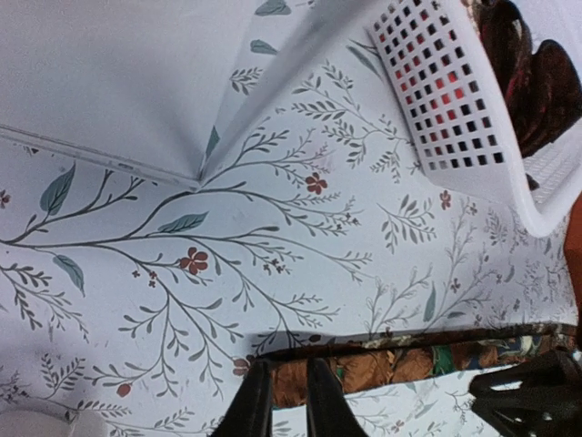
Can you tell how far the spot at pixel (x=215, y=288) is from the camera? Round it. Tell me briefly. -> Looking through the camera, the spot at pixel (x=215, y=288) is about 17 centimetres away.
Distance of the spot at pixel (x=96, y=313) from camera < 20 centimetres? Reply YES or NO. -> YES.
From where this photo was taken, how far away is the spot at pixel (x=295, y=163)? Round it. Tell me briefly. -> The spot at pixel (x=295, y=163) appears at a camera distance of 19 centimetres.
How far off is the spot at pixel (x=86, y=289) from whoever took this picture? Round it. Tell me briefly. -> Along the camera's viewing axis, the spot at pixel (x=86, y=289) is 15 centimetres out.
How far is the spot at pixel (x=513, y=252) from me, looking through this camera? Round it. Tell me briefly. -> The camera sees the spot at pixel (x=513, y=252) at a depth of 29 centimetres.
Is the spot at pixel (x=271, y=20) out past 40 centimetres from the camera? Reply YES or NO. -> NO.
